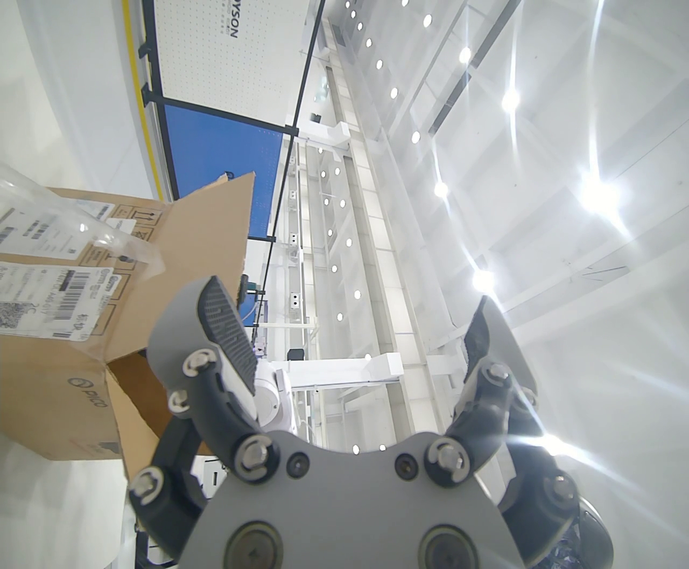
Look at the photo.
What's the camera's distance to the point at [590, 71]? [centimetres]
Around 282.8cm
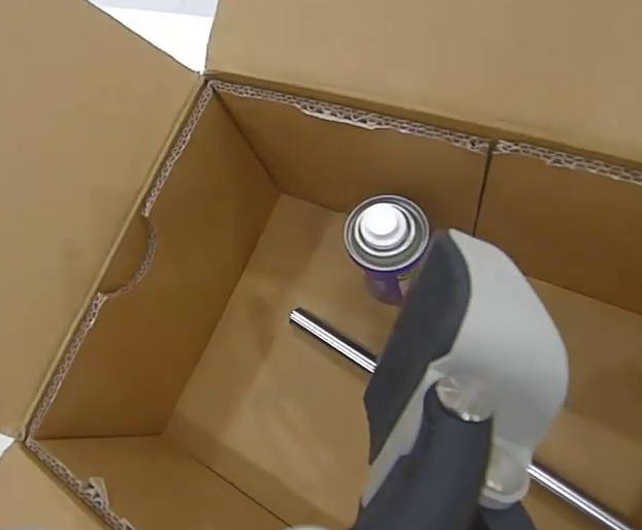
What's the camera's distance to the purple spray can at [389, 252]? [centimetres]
Around 27.8cm
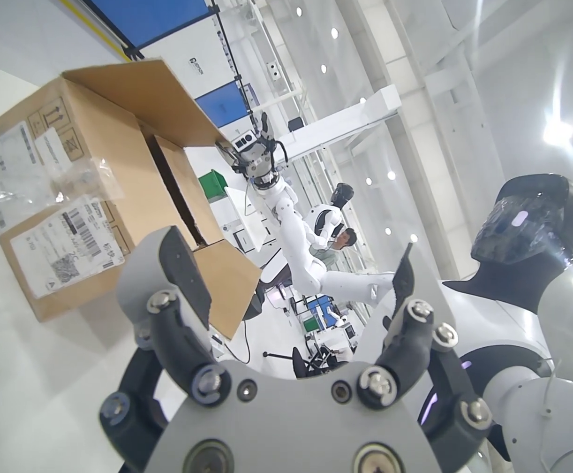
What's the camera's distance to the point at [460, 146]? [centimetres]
Around 373.8cm
